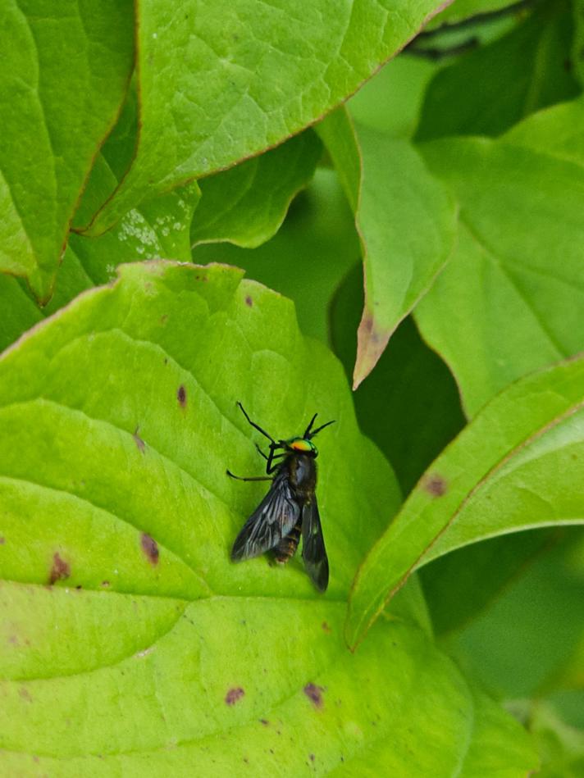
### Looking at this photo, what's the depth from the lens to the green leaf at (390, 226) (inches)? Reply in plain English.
Roughly 4.7 inches from the viewpoint.

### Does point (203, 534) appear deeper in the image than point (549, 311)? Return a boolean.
false

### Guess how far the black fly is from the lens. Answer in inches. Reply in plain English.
It's roughly 4.6 inches from the lens.

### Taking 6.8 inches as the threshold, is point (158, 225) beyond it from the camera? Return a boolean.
false

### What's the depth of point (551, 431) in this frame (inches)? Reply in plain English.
4.2 inches, roughly.

